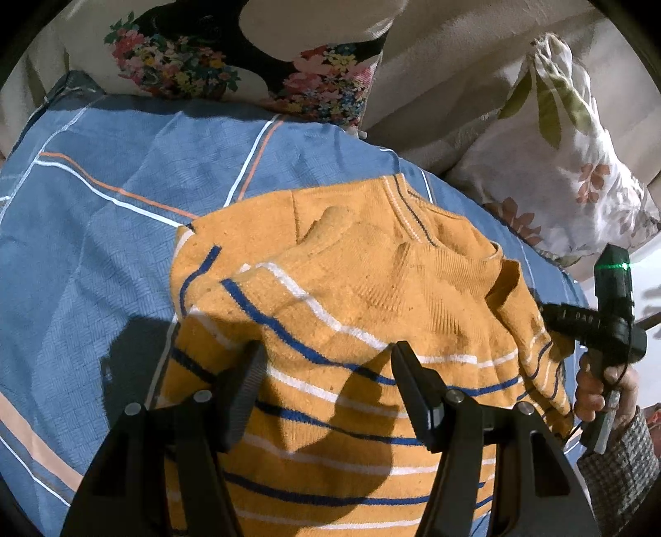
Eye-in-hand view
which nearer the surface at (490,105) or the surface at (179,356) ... surface at (179,356)
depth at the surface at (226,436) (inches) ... 2.4
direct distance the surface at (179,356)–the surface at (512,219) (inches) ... 17.3
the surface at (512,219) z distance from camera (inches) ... 12.6
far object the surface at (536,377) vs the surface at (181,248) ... surface at (536,377)
